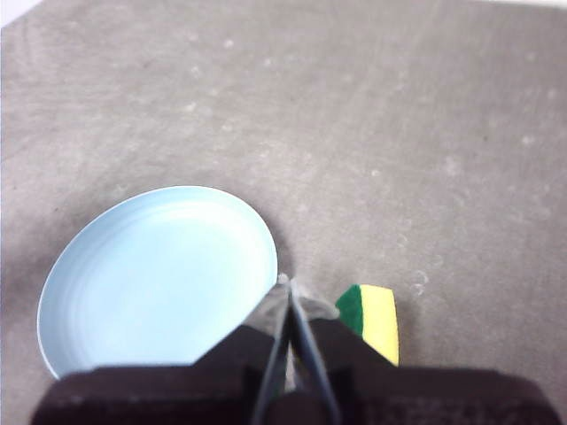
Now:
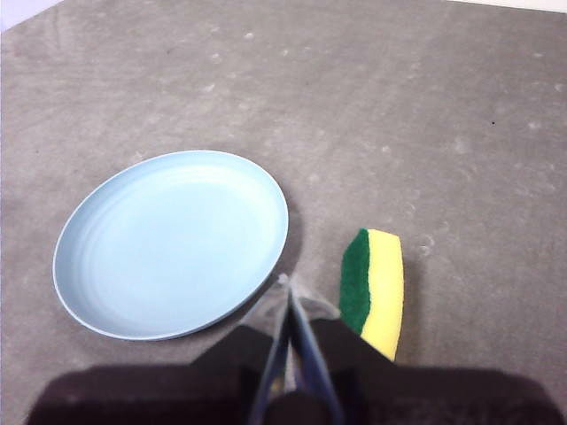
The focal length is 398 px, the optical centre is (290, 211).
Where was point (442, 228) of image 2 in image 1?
[435, 263]
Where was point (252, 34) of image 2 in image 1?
[232, 42]
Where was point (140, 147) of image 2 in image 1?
[121, 179]
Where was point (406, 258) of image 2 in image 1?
[399, 302]
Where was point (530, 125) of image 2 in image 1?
[523, 140]
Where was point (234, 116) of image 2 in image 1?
[217, 139]
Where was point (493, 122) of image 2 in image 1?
[485, 138]
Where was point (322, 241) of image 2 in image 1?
[313, 281]
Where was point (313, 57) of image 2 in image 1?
[296, 67]
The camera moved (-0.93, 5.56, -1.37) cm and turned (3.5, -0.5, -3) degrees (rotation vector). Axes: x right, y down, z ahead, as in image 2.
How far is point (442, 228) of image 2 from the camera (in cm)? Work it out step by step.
In image 1: (435, 263)
Lens distortion: small
Corrected for the turn = (435, 263) rotated by (-3.5, 0.5, 3) degrees = (437, 296)
Shift in y = 296 - 228 = 68 px
Pixels from centre = 296 - 211 = 85 px
Depth = (focal length * move down - pixels from centre * move ahead) / shift = (398 * 5.56 - 85 * (-1.37)) / 68 = (2212.88 - (-116.45)) / 68 = 2329.33 / 68 = 34.3 cm
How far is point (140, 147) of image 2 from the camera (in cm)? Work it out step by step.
In image 1: (121, 179)
Lens distortion: small
Corrected for the turn = (121, 179) rotated by (-3.5, 0.5, 3) degrees = (127, 195)
Shift in y = 195 - 147 = 48 px
Pixels from centre = 195 - 211 = -16 px
Depth = (focal length * move down - pixels from centre * move ahead) / shift = (398 * 5.56 - (-16) * (-1.37)) / 48 = (2212.88 - 21.92) / 48 = 2190.96 / 48 = 45.6 cm
